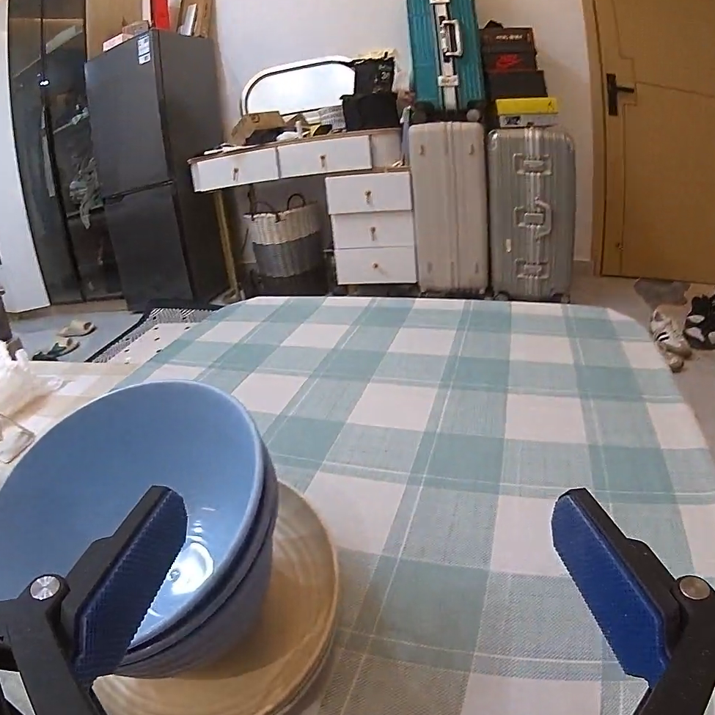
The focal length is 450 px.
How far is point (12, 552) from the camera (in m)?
0.18
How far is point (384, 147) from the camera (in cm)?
210.0
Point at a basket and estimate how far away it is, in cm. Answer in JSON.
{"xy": [289, 238], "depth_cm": 222.1}
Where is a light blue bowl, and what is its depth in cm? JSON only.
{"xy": [187, 437], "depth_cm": 25.6}
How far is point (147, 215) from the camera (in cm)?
213.2
